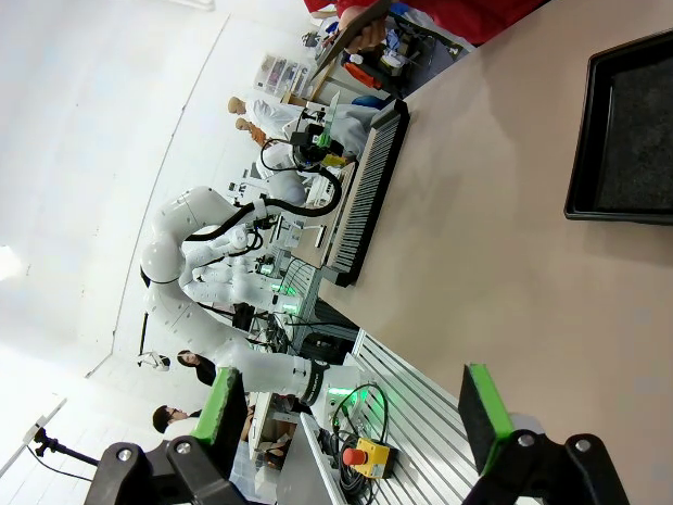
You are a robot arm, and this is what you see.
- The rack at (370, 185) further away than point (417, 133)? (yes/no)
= yes
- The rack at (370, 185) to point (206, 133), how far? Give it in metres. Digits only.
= 4.23
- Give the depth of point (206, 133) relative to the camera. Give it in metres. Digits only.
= 4.60
